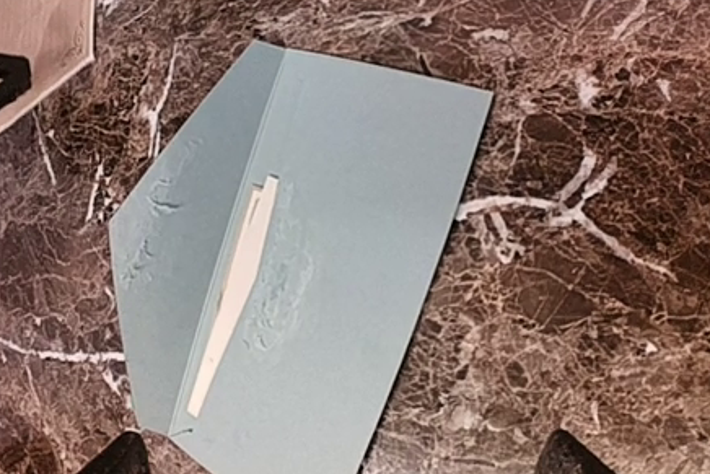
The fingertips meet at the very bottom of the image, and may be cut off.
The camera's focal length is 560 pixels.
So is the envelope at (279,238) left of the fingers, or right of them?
left
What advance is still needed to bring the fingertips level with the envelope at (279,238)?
158 mm
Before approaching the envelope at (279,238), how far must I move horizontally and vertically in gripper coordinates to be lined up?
left by 30 mm; down by 47 mm
